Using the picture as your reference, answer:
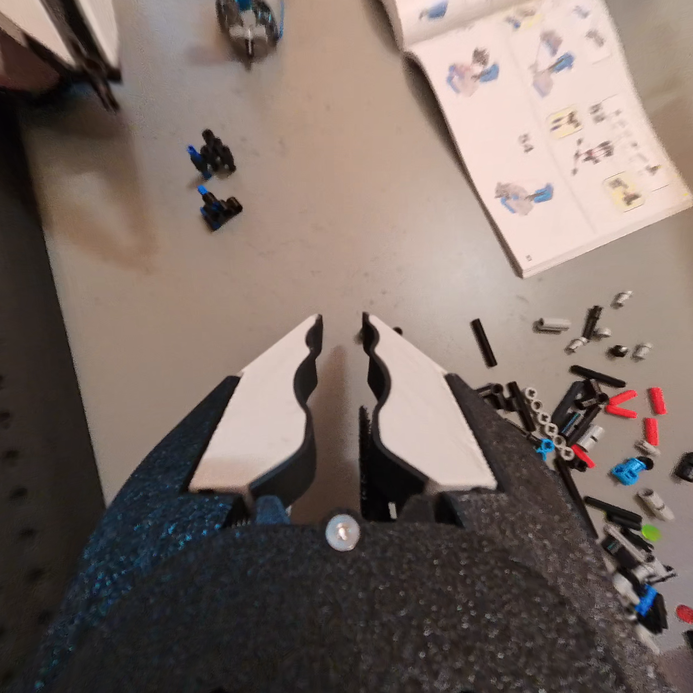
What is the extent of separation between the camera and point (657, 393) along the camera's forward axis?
0.18 m

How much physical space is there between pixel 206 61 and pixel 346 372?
0.24 m

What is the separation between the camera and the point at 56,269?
0.19 metres

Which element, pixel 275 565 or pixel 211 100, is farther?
pixel 211 100

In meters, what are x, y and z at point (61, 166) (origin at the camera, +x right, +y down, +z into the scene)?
(-0.197, -0.124, 0.201)

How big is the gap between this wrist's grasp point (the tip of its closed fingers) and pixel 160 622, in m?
0.13

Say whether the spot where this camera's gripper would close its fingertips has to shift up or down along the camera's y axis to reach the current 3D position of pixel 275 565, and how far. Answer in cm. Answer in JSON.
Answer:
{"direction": "down", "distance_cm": 5.1}

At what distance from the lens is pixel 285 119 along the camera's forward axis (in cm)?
20.5

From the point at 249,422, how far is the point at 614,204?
26.0 centimetres

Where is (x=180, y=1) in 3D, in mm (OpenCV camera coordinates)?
(-123, -256, 216)

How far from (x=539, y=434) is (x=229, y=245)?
0.23 m

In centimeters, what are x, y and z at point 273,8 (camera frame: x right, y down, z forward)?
(-4.8, -22.1, 19.0)

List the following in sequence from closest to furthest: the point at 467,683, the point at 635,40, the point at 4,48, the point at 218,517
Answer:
the point at 467,683 < the point at 218,517 < the point at 4,48 < the point at 635,40

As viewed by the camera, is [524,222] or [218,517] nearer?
[218,517]

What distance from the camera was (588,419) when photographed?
17.3 cm

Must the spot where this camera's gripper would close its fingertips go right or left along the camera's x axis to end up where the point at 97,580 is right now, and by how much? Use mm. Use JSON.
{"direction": "left", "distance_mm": 41}

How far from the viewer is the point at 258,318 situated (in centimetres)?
18.8

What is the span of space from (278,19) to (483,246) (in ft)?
0.69

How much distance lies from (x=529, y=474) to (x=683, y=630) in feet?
0.72

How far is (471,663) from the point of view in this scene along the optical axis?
1.51 inches

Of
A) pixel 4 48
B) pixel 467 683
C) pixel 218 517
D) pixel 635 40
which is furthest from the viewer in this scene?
pixel 635 40

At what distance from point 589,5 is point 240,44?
24.0 cm

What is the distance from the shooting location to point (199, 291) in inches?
7.50

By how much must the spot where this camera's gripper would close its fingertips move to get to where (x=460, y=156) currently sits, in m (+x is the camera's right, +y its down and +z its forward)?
(0.078, -0.113, 0.044)

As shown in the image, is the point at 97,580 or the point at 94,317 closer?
the point at 97,580

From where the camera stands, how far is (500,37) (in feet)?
0.64

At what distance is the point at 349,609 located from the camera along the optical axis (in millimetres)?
43
